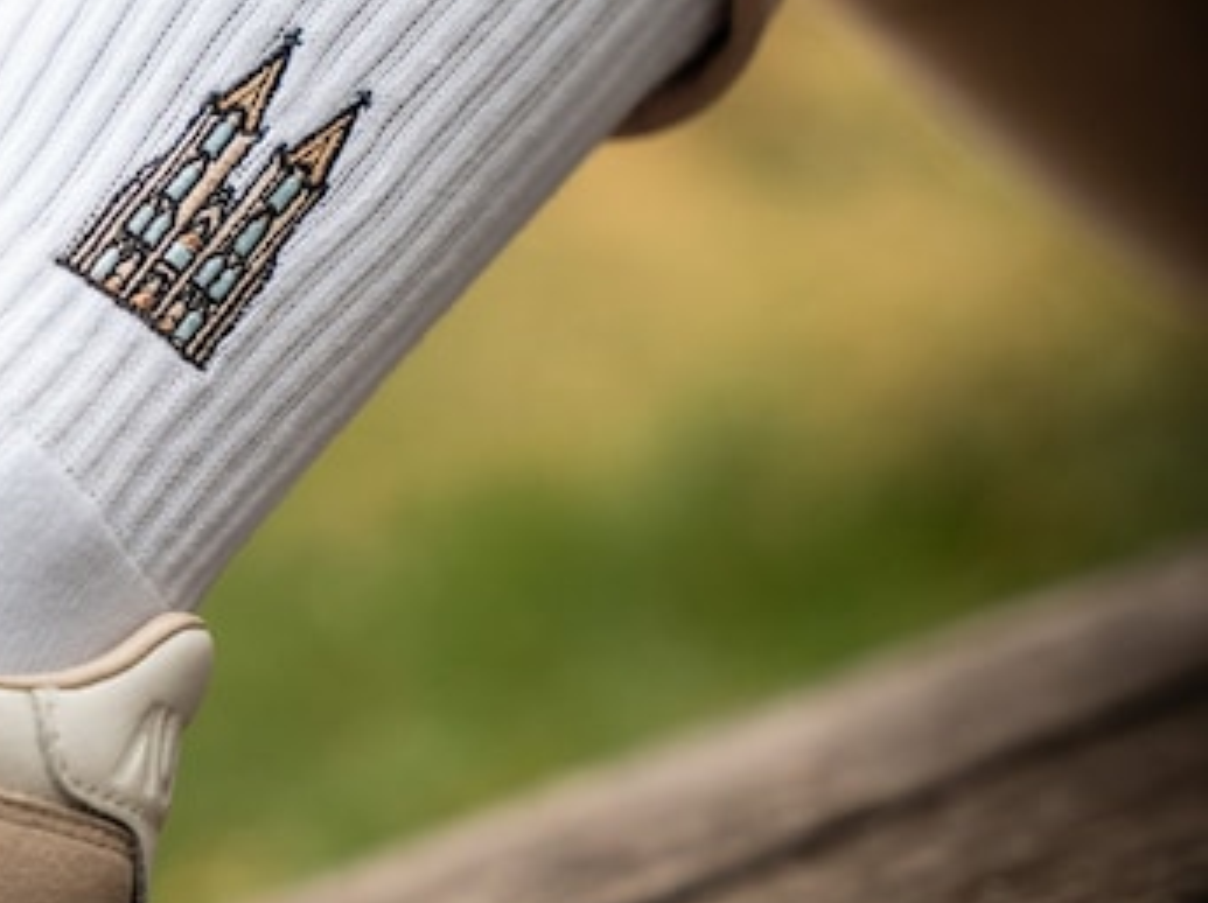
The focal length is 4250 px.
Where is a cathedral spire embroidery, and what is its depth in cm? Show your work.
Location: (211, 215)
Endpoints: (131, 313), (302, 40)
Apparent size = √((302 − 131)² + (313 − 40)²) = 322 px
True size ≈ 4.9 cm
Depth = focal length × true size / apparent size = 4250 × 4.9 / 322 = 64.7 cm
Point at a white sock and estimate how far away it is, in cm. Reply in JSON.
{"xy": [103, 57], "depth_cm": 65.5}
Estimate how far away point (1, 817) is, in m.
0.648
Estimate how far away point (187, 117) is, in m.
0.650
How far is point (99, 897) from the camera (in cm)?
65.5
